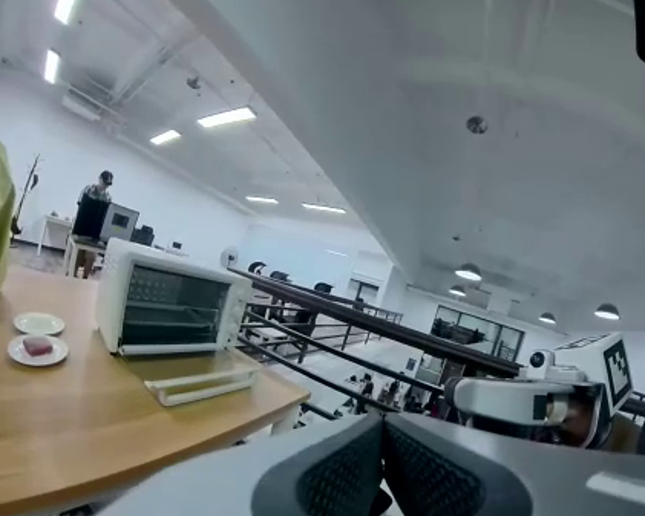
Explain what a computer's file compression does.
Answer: File compression encodes data more compactly so that it takes up less storage space.
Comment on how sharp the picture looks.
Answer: The picture is somewhat soft, with fine details in the background hard to make out.
I'm trying to tell which is farther from the camera, the spot at (189, 300) or the spot at (336, 104).
Answer: The spot at (336, 104).
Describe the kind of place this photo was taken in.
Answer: It is a large indoor space with white walls, an upper level bordered by dark railings, and a lower floor beyond them.
How far from the camera would you say the spot at (569, 178) is?
Answer: About 6.1 ft.
Looking at this photo, is the spot at (210, 345) or the spot at (356, 140) farther from where the picture was taken?
Answer: The spot at (356, 140).
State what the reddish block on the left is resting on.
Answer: The reddish block is resting on a white plate.
Does the spot at (362, 155) lie farther from the camera than the oven at (167, 306)? Return a boolean.
Answer: True
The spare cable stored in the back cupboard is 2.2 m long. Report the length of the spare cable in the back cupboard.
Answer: The spare cable is 2.2 m long.
